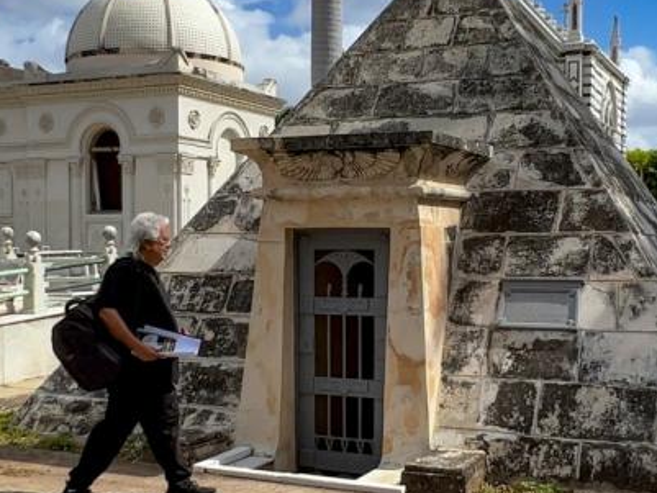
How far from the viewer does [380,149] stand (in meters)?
5.70

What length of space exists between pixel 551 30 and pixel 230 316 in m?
48.4

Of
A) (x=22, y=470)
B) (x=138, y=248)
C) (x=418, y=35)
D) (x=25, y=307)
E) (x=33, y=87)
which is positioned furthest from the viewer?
(x=33, y=87)

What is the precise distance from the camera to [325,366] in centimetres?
625

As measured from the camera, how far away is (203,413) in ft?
21.7

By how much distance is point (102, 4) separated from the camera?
99.5 ft

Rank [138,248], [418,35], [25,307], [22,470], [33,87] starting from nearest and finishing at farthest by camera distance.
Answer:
[138,248]
[22,470]
[418,35]
[25,307]
[33,87]

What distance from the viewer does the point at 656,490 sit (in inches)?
201

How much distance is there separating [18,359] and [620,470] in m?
8.35

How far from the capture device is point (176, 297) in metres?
7.11

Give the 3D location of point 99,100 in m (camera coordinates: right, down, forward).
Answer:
(-7.18, -4.59, 28.45)

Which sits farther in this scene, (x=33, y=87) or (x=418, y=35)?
(x=33, y=87)

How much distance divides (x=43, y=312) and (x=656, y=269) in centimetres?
878

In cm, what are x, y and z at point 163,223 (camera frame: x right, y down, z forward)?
(-94, -13, 517)

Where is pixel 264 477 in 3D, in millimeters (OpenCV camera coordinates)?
(-401, 1464, 5689)

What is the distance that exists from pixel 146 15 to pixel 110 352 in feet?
86.0

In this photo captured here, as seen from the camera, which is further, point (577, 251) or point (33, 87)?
point (33, 87)

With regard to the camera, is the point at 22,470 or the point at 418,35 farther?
the point at 418,35

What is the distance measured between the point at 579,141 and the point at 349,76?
210cm

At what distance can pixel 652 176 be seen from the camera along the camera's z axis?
50350 millimetres

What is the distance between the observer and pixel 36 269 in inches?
485

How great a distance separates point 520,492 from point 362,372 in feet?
4.53

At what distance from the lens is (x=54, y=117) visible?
29.3 metres
